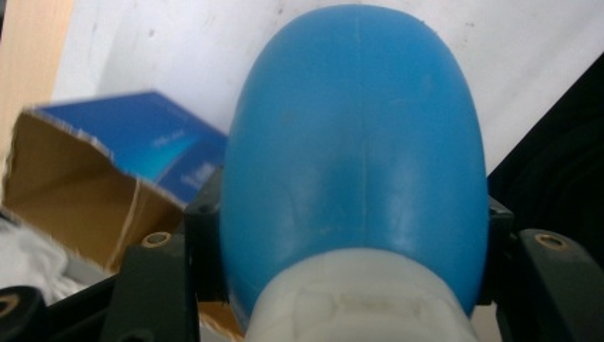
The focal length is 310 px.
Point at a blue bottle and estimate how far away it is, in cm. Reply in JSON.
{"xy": [355, 185], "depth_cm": 6.4}
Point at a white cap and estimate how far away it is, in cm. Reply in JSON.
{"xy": [358, 295], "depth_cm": 5.1}
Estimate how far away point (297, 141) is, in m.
0.068
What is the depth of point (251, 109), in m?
0.077
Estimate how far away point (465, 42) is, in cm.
31.2
